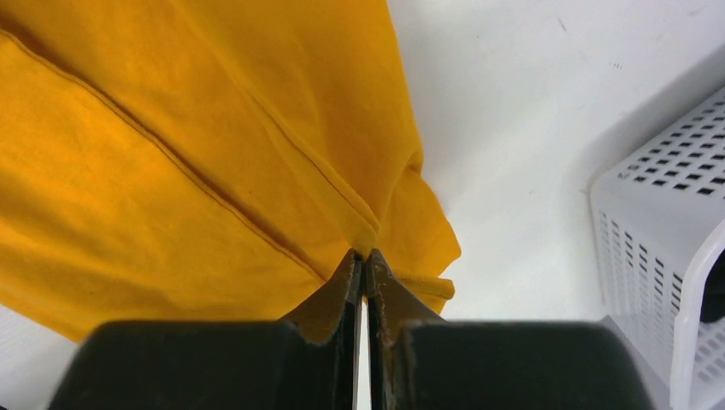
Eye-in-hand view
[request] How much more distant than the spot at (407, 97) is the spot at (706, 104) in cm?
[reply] It's 9.2 cm farther away.
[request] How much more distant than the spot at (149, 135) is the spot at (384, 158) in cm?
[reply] It's 3.5 cm farther away.
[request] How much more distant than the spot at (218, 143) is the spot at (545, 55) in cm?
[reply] It's 4.9 cm farther away.
